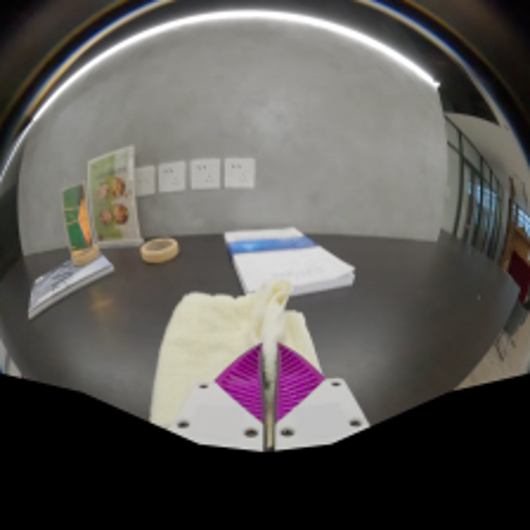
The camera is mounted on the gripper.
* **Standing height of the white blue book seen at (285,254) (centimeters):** 2.5
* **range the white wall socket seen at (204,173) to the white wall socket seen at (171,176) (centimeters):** 10.3
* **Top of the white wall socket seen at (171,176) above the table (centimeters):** 22.3
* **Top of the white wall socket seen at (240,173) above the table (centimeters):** 22.1
